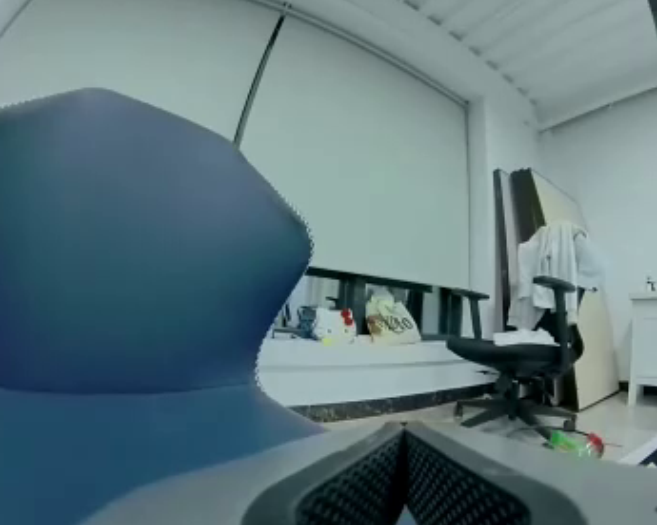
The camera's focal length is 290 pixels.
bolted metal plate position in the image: No bolted metal plate visible
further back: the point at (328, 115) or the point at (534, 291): The point at (328, 115)
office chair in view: Y
